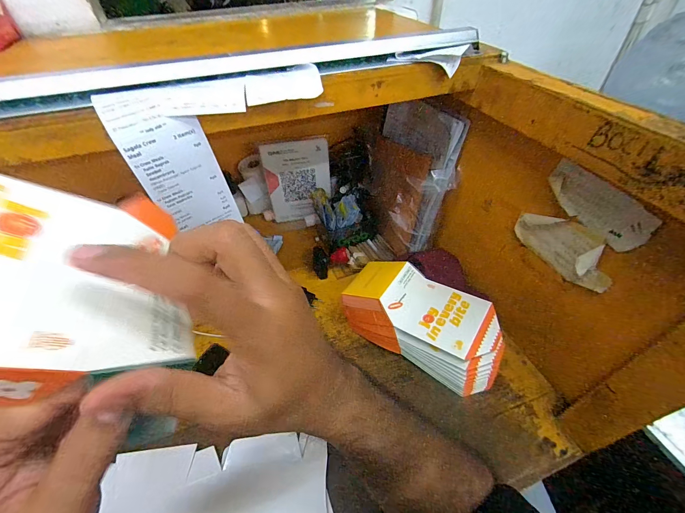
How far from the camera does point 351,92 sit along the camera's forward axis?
1.211 feet

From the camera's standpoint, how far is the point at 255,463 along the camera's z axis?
0.430 m

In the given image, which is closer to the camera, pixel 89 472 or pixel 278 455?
pixel 89 472

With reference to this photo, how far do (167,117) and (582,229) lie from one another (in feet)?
1.551

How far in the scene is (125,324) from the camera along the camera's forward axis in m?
0.156

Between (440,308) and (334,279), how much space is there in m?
0.239

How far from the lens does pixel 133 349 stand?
0.153m

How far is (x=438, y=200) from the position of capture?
1.886ft

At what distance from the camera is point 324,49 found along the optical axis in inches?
14.17

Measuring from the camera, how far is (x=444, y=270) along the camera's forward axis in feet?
2.092

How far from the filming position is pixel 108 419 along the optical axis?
0.150 m

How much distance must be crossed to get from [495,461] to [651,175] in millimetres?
389

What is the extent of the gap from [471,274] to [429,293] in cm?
14.3

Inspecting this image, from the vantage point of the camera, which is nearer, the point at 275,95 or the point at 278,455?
the point at 275,95

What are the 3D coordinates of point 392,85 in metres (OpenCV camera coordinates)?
(0.060, -0.206, 0.378)

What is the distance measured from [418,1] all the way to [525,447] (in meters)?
0.893

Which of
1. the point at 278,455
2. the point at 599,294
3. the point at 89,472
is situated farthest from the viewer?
the point at 278,455

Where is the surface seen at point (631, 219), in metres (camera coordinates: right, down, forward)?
(0.298, -0.038, 0.323)

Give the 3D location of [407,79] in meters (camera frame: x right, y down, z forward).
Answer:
(0.079, -0.215, 0.380)

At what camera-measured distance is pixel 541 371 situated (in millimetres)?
485

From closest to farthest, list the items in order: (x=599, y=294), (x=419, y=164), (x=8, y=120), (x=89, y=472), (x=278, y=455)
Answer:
(x=89, y=472)
(x=8, y=120)
(x=599, y=294)
(x=278, y=455)
(x=419, y=164)

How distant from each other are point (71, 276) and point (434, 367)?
447mm

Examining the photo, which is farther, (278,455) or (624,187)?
(278,455)
